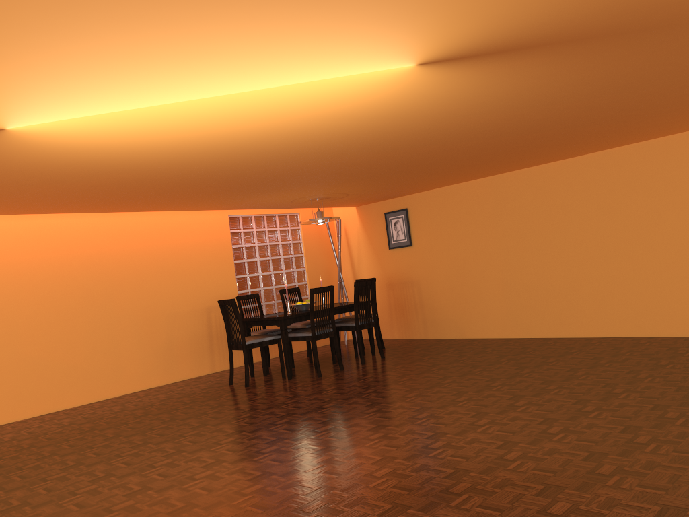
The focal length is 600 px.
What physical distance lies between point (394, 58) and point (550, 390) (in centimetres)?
248

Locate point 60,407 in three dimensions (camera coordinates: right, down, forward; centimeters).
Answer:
(-255, 134, 535)

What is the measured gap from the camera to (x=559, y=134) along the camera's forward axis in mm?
4379

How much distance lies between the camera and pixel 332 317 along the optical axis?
18.3ft

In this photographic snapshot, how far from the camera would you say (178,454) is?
3.43 meters

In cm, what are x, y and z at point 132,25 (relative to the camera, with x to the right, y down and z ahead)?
(-62, -68, 174)

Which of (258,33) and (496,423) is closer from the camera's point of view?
(258,33)

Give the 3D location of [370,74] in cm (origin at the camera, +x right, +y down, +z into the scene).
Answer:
(11, -76, 245)

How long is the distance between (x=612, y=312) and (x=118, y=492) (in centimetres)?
447

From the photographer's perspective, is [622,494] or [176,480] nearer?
[622,494]

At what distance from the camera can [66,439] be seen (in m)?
4.16

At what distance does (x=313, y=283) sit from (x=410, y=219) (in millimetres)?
1515

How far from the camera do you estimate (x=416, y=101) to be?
2.95 metres

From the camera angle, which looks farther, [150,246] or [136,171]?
[150,246]

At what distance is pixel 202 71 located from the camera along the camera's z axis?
7.13 feet

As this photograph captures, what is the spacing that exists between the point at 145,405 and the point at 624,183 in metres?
4.62

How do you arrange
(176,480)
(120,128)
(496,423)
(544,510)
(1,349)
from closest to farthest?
(544,510) < (120,128) < (176,480) < (496,423) < (1,349)

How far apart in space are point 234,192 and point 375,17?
3421 mm

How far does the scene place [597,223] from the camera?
5.54 metres

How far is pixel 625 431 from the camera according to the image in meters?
2.85

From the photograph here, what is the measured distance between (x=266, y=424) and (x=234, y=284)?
3.11 m

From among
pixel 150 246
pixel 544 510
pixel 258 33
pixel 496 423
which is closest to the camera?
pixel 258 33

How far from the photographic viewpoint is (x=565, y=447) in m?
2.73
